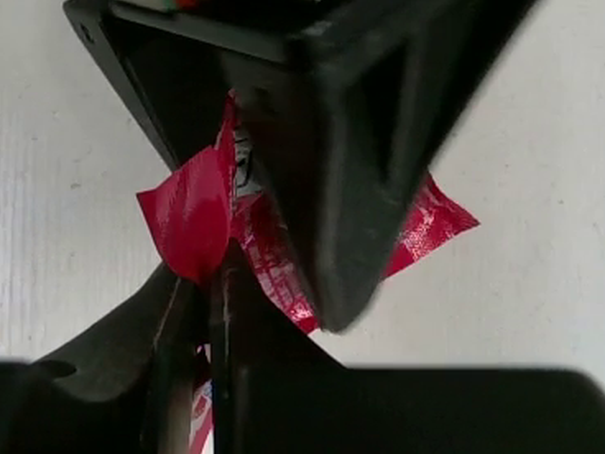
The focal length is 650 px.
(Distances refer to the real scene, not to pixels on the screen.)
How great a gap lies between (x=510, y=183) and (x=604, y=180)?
0.046m

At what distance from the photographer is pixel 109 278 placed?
24.7 centimetres

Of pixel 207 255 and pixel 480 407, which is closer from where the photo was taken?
pixel 480 407

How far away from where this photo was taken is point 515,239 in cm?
29.3

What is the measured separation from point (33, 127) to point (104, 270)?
6.2 cm

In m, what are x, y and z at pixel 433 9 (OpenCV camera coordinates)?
(0.021, -0.035, 0.104)

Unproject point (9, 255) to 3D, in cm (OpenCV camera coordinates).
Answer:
(-11.2, 1.1, 23.7)

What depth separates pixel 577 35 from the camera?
0.967ft

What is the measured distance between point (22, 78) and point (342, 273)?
0.540 feet

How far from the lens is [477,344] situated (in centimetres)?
29.1

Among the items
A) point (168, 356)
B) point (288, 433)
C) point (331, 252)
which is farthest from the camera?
point (331, 252)

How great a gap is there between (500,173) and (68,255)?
7.30 inches

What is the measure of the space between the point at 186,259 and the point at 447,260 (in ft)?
0.609

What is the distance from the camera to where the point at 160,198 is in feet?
0.394

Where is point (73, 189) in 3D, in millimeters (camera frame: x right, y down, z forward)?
(-89, -14, 241)

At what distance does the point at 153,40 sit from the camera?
0.141 meters

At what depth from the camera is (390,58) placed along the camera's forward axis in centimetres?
11.1

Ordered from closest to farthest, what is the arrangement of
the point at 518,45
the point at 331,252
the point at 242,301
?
the point at 242,301, the point at 331,252, the point at 518,45

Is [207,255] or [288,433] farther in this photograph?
[207,255]

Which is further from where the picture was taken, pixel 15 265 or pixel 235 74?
pixel 15 265

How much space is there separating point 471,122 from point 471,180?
0.025m

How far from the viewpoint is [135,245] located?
0.818ft

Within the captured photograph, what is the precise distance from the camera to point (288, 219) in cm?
13.1
